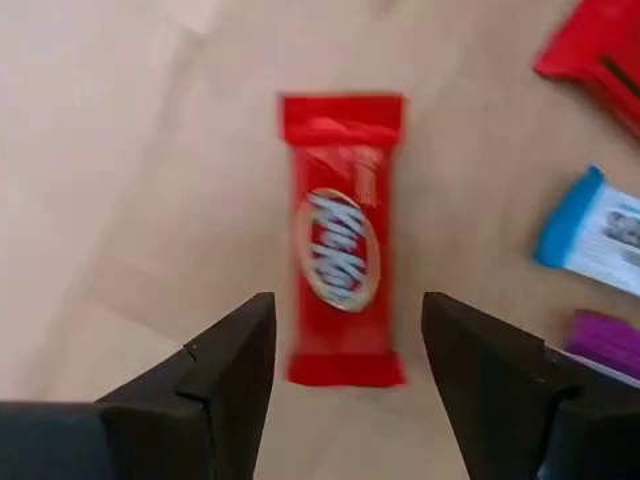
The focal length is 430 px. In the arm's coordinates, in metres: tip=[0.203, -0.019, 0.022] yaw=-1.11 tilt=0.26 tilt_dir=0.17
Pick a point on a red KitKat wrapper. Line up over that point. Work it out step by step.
Red KitKat wrapper: at (340, 128)
Spot straight below the gripper: (336, 296)
Gap right in the image ≈ 0.001 m
Gap up in the image ≈ 0.052 m
Image right, in the arm's axes = (cos(yaw), sin(yaw)) = (cos(-1.11), sin(-1.11)) = (0.445, -0.896)
Image up, in the arm's axes = (-sin(yaw), cos(yaw)) = (0.896, 0.445)
Move = gap right · image right + gap up · image up = 0.001 · (0.445, -0.896) + 0.052 · (0.896, 0.445) = (0.047, 0.022) m
New position = tip + move = (0.203, -0.019) + (0.047, 0.022) = (0.250, 0.003) m
Length of the move = √(0.047² + 0.022²) = 0.052 m
Lined up to begin with (within 0.02 m)? 0.052 ≥ 0.02, so no
